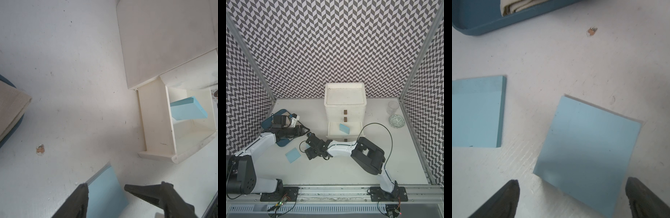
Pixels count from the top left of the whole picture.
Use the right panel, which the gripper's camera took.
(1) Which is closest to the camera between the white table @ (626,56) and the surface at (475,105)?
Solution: That's the white table @ (626,56).
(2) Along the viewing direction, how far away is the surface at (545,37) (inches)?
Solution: The depth is 5.9 inches.
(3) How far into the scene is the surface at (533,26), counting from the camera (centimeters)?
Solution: About 15.7 centimeters.
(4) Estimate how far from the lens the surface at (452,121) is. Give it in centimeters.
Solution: The depth is 15.7 centimeters.
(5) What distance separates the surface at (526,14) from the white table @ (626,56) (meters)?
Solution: Somewhere around 0.125 meters.
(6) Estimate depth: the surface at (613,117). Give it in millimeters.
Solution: Estimated at 115 millimeters.
